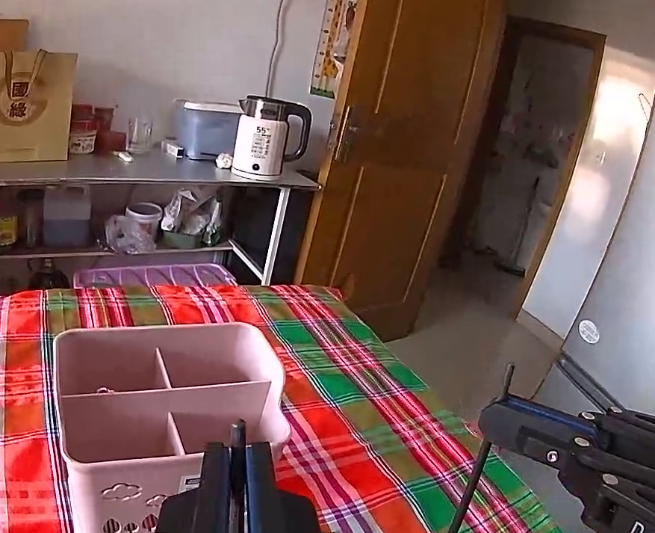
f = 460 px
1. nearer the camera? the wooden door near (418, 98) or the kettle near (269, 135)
kettle
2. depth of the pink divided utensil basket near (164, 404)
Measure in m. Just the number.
0.27
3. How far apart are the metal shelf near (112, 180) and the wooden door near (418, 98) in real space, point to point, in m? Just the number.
1.08
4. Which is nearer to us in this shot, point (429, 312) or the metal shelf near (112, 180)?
metal shelf near (112, 180)
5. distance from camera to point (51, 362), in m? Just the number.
0.42
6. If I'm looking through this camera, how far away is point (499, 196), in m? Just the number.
3.68
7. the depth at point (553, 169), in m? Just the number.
3.71
